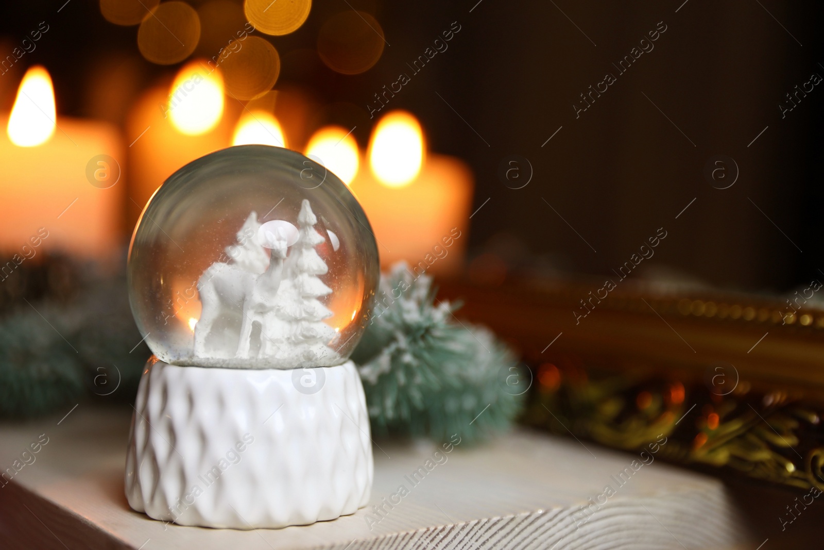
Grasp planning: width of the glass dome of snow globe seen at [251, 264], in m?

Around 0.059 meters across.

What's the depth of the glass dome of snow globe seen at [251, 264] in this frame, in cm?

Roughly 23.7 centimeters.

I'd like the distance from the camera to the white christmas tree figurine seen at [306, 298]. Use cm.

The camera is 24.0 centimeters from the white christmas tree figurine seen at [306, 298].

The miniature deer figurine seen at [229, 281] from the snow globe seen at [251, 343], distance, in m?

Approximately 0.015 meters.

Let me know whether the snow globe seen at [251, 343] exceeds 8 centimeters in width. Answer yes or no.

No.

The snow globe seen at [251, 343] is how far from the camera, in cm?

Maybe 23.7 centimeters.

